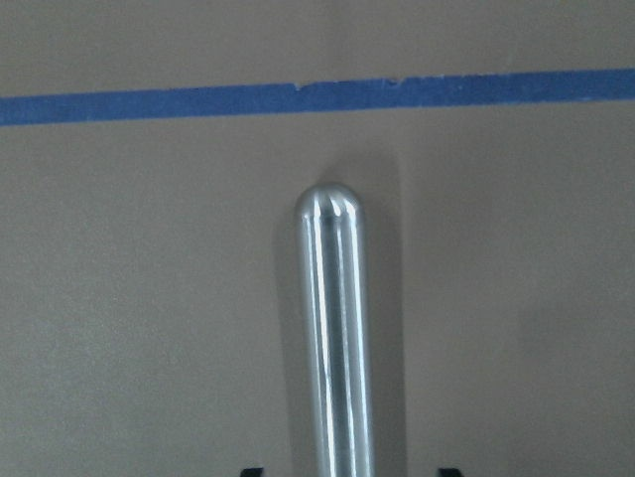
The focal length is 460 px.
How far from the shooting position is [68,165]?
6.73 inches

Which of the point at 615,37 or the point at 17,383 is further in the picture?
the point at 17,383

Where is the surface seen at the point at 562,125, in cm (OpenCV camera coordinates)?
(8.2, -3.9, 15.5)

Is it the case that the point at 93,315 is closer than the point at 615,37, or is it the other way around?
the point at 615,37

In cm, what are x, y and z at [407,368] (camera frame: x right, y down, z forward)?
(3.6, 5.2, 18.9)

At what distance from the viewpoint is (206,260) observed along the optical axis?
0.590ft

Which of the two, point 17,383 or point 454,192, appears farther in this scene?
point 17,383

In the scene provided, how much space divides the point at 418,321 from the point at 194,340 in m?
0.092

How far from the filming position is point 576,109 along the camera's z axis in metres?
0.153

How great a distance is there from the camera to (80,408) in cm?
20.7

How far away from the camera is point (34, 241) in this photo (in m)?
0.182

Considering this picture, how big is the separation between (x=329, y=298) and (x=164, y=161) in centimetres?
7.9

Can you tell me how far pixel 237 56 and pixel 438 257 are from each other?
0.331 feet

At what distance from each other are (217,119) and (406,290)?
0.094m

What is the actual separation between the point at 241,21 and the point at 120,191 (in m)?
0.076

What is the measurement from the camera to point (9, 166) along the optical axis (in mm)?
173

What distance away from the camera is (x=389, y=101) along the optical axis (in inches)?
6.17

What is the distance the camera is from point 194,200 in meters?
0.172

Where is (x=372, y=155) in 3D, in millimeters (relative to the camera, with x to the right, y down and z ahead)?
(19, -30, 163)

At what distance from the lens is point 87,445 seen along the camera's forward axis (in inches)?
8.43

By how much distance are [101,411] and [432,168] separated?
17.7cm
